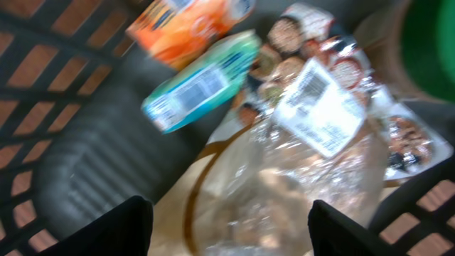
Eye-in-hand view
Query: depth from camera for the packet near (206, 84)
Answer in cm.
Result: 13.0
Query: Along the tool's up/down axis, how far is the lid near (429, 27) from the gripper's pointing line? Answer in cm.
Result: up: 6.8
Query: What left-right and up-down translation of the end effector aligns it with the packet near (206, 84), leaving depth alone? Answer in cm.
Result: left: 1.1 and up: 3.7
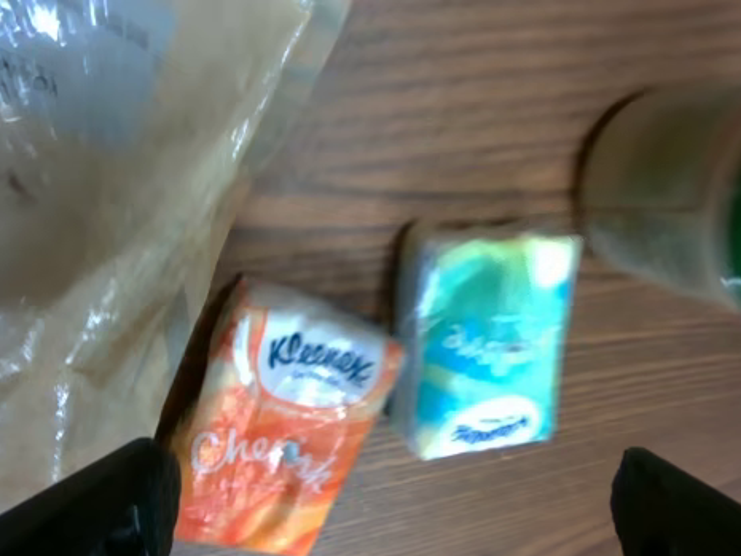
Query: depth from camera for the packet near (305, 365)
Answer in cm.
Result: 13.9
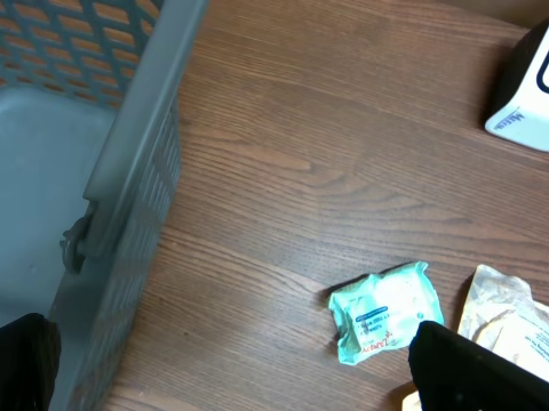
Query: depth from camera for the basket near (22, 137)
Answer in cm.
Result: 39.9
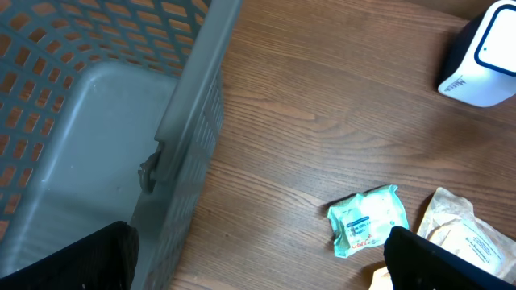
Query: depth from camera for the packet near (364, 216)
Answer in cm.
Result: 36.6
